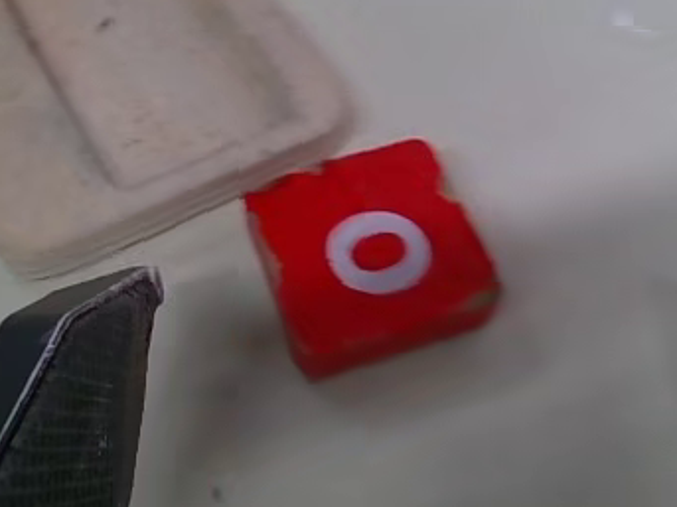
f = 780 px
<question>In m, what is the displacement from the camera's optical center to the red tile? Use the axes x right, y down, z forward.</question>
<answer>(0.003, 0.003, 0.111)</answer>
